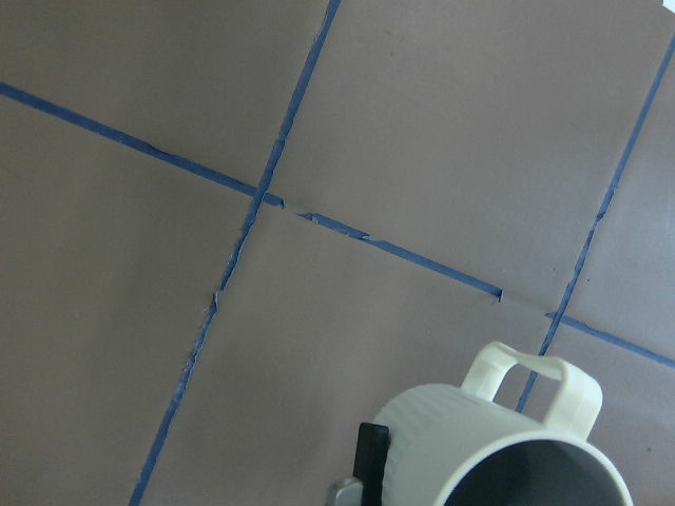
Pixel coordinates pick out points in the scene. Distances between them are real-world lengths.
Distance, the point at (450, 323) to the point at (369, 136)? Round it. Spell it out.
Twenty-two centimetres
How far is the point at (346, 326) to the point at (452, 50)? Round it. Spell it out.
Thirty centimetres
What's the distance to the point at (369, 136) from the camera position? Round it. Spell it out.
Forty-nine centimetres
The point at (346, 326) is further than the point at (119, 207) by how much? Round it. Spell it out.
Eight centimetres
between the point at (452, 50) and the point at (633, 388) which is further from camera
The point at (633, 388)
